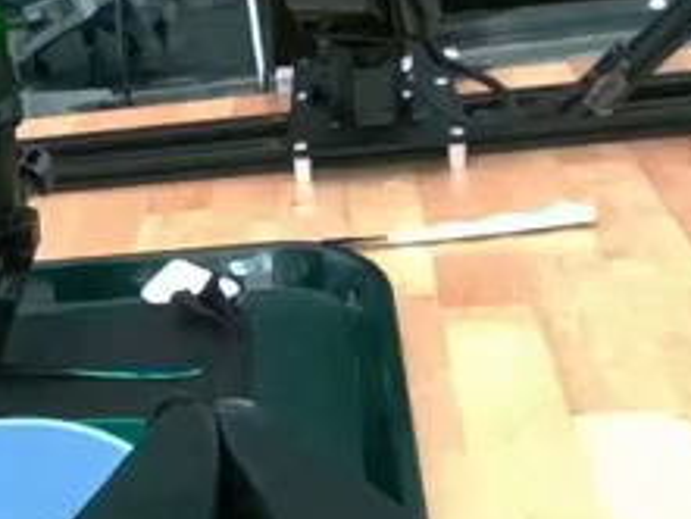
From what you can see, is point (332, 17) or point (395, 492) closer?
point (395, 492)

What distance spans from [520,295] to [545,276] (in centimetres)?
2.4

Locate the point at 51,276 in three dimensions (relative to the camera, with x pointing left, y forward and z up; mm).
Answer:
(178, 594, -10)

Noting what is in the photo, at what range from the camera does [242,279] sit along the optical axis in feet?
1.953

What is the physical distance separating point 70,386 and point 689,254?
345 mm

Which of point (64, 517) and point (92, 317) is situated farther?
point (92, 317)

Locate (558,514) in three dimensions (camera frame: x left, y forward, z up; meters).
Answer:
(-0.082, 0.429, -0.102)

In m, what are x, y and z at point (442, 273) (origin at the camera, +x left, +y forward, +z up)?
(-0.052, 0.604, -0.008)

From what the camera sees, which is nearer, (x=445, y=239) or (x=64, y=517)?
(x=64, y=517)

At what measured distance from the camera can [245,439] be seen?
0.311 ft

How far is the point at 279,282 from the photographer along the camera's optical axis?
1.951ft

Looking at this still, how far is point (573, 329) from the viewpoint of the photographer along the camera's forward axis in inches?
21.44

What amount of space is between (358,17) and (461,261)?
19.8 cm

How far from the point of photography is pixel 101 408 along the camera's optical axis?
494 millimetres

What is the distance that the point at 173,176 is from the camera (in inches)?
29.46

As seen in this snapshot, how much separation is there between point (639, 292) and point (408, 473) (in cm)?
20.7

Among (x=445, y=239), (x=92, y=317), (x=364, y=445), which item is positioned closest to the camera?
(x=364, y=445)

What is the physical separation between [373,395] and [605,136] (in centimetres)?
33.2

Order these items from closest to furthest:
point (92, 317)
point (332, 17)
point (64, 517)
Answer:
point (64, 517), point (92, 317), point (332, 17)

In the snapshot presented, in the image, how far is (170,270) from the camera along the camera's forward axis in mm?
586

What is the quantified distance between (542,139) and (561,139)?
12mm

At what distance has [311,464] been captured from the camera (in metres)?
0.089

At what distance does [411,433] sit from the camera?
450 millimetres
